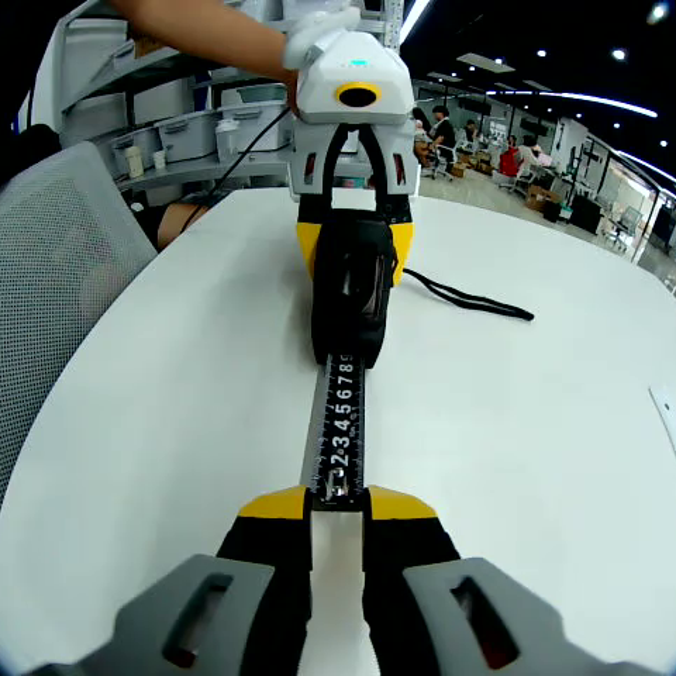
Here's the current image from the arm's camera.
Query: Compute the depth of the tape measure at (338, 475) in camera coordinates. Use centimeters.
Result: 12.6
Query: I'm curious how wide the tape measure at (338, 475) is. Use centimeters.
Result: 2.2
